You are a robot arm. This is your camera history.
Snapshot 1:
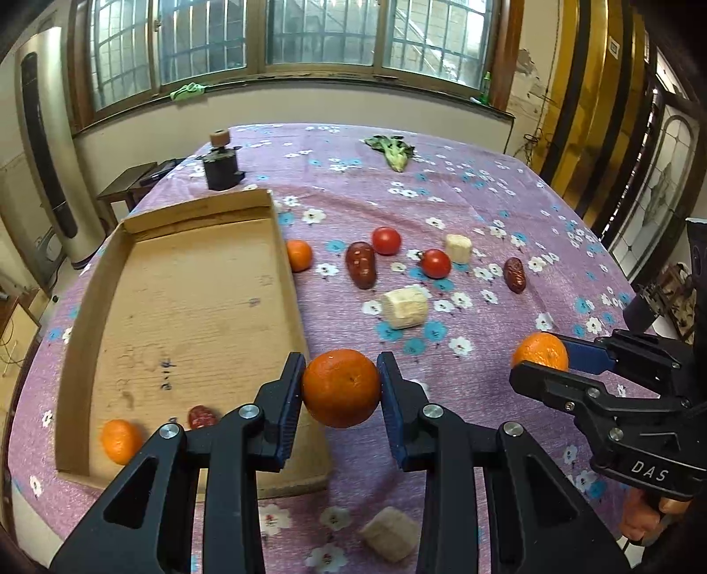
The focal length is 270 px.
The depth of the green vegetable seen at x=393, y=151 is 48 cm.
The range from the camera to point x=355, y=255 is 25 cm.
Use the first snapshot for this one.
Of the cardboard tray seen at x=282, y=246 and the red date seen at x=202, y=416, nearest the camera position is the red date.
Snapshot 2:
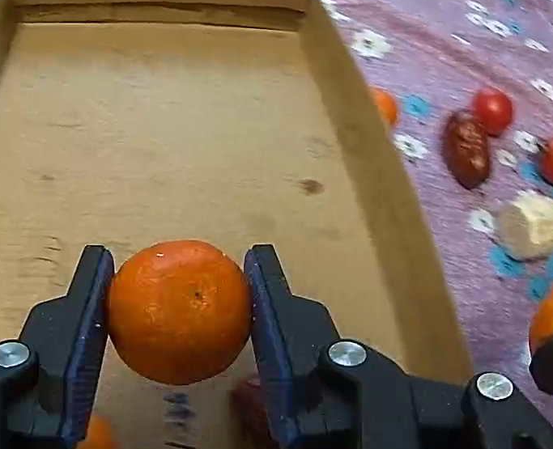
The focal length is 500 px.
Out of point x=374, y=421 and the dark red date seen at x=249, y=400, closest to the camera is point x=374, y=421.
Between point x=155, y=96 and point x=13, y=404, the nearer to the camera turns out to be point x=13, y=404.
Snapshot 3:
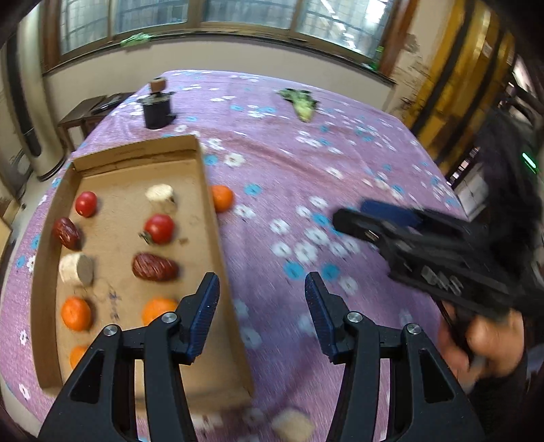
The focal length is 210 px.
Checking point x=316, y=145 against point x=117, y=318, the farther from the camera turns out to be point x=316, y=145.
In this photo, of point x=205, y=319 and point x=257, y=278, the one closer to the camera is point x=205, y=319.
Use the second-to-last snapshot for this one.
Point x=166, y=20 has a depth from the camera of 30 cm.
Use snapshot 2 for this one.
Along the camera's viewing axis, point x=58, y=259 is 20 cm out.
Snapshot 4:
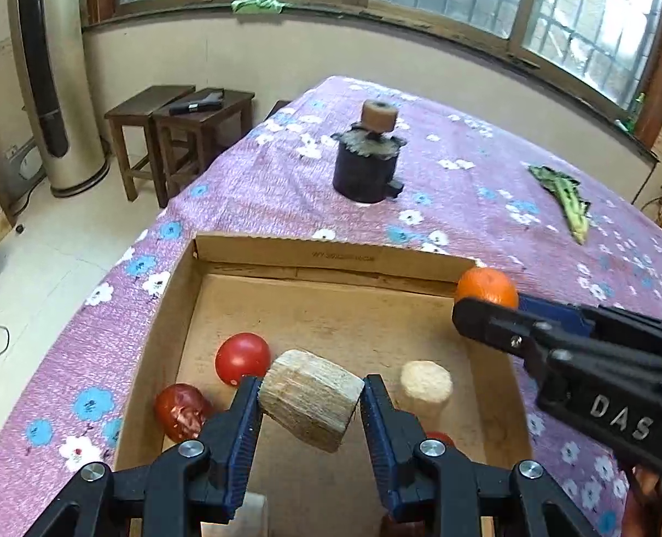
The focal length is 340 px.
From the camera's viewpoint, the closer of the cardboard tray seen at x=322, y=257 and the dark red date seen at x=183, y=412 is the dark red date.
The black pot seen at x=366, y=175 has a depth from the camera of 30 cm.
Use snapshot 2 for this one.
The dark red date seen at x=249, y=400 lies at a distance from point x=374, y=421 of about 10 cm.
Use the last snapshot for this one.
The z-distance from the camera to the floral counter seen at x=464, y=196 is 37 cm.
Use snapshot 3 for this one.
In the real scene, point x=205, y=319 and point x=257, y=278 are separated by 12 cm, point to point.
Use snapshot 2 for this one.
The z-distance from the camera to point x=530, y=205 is 25 cm.
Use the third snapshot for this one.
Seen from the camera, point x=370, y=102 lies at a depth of 117 cm.
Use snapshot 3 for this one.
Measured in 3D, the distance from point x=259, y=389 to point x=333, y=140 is 43 cm.
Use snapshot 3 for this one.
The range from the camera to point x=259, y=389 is 14 cm.
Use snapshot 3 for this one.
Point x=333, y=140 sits 39 cm from the camera.
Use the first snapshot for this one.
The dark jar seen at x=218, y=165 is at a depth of 35 cm.
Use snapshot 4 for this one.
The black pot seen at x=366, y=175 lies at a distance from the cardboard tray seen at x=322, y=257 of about 12 cm.
